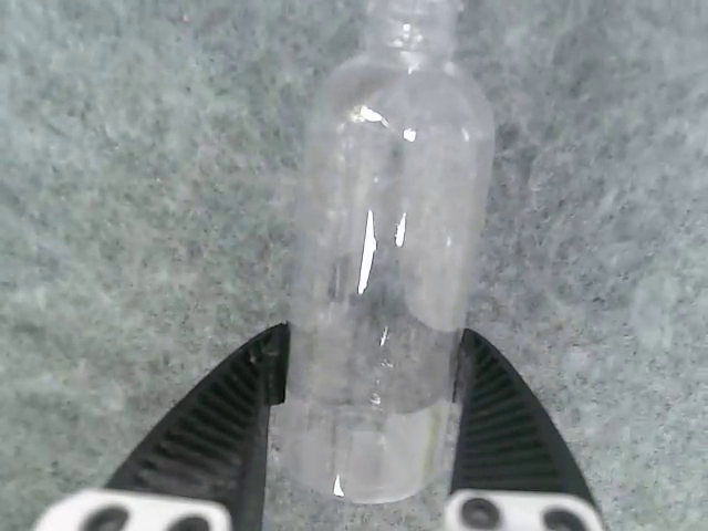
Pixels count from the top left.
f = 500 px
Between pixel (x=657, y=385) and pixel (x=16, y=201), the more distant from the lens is pixel (x=657, y=385).
